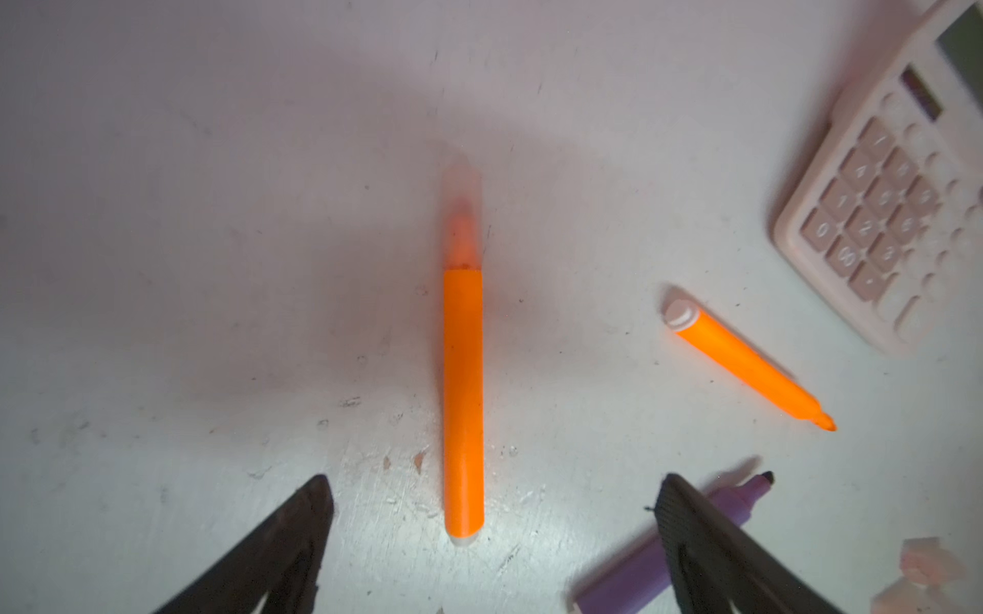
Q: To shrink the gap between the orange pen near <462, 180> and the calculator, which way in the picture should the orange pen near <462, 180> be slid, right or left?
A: Right
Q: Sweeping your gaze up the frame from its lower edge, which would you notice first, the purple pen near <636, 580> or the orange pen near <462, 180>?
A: The purple pen
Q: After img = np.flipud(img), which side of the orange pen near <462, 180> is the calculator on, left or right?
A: Right
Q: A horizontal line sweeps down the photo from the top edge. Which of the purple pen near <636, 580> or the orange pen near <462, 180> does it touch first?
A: The orange pen
